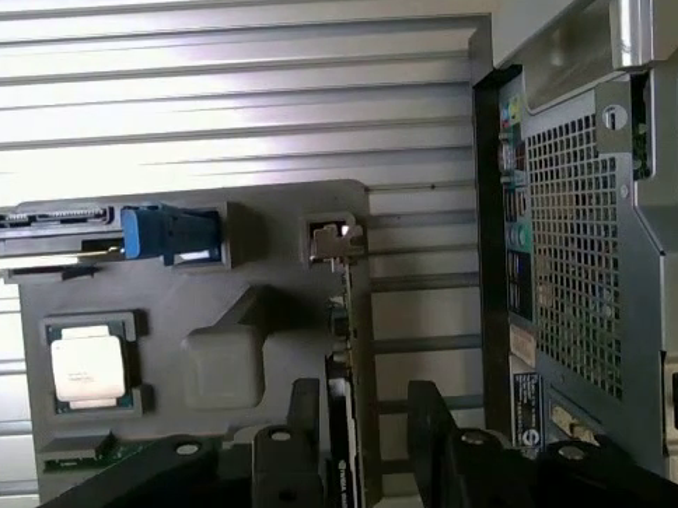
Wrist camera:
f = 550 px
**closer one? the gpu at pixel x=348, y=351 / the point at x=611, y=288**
the point at x=611, y=288

